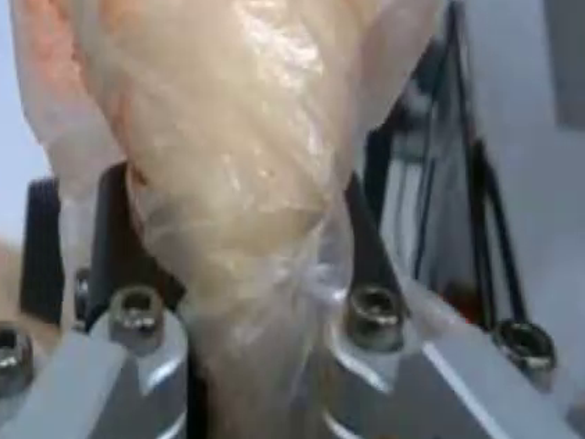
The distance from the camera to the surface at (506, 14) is 2.52 m.
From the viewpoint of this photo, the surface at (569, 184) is 2.53 m away.
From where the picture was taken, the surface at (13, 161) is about 0.74 m away.
